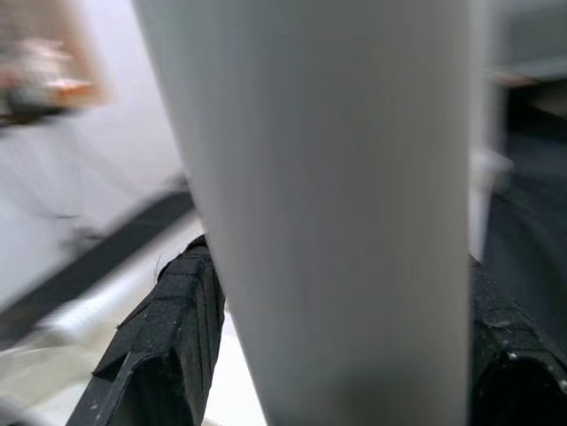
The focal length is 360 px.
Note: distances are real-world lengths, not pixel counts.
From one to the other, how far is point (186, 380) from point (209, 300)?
1.7cm

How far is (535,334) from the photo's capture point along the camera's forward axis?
0.199 feet

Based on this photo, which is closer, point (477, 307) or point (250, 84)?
point (250, 84)

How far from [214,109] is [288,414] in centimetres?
5.7

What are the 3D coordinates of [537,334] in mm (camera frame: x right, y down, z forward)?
(43, 21, 61)

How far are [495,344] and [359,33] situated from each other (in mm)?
54

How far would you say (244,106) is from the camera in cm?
4.4

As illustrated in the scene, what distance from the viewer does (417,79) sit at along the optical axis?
4.2 centimetres

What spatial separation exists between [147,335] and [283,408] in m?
0.029

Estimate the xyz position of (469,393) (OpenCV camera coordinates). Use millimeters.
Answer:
(33, 32, 63)

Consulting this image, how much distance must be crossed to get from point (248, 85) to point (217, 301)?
5.3cm

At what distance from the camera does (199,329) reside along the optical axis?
6.8 cm

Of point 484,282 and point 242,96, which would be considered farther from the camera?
point 484,282

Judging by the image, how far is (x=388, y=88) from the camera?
0.137 ft

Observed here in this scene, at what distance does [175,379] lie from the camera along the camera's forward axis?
5.9 cm

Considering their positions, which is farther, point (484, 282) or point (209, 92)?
point (484, 282)

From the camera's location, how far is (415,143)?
44 mm

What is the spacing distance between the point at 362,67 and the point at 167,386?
0.057 m

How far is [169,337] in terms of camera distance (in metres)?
0.060

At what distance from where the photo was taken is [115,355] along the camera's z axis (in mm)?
61

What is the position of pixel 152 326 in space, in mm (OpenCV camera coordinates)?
(-23, 20, 63)
